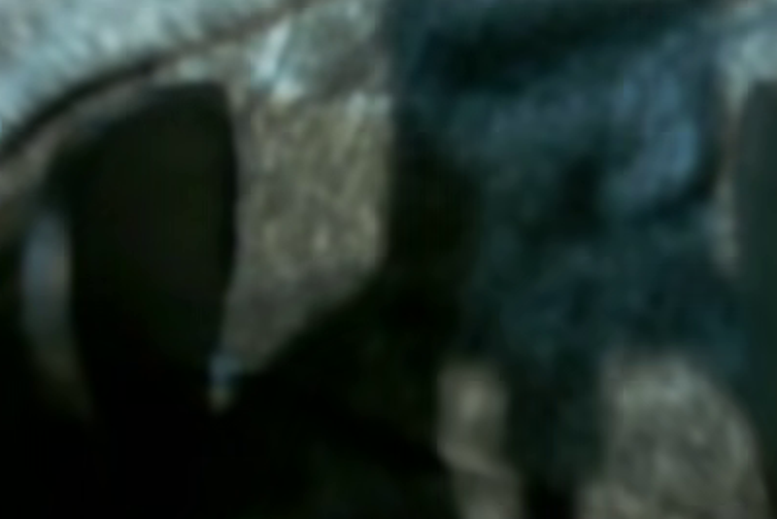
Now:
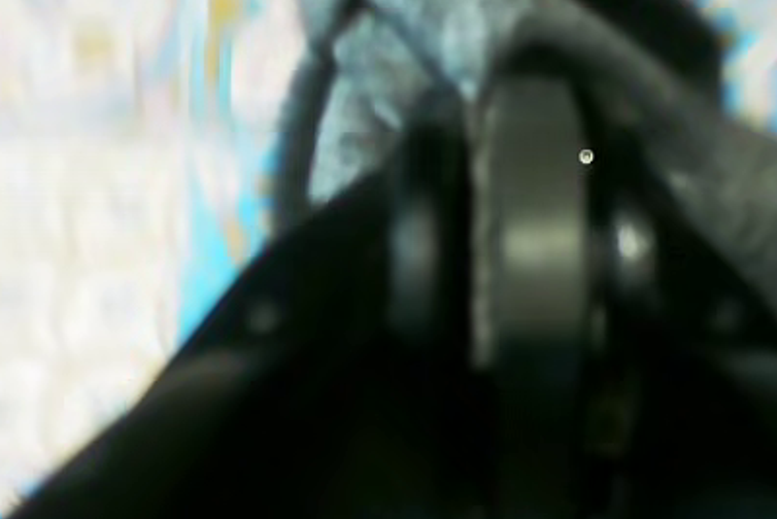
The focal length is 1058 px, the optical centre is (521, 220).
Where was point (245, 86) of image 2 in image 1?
out of view
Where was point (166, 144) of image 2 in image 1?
out of view
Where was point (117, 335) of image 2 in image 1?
out of view
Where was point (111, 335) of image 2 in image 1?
out of view
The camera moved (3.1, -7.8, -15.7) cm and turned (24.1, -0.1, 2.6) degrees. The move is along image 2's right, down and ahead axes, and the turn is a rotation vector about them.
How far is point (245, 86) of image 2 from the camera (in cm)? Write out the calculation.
In image 1: out of view, so can't triangulate
Estimated depth ≈ 32.3 cm
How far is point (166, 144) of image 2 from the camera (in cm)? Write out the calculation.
In image 1: out of view, so can't triangulate
Estimated depth ≈ 31.8 cm
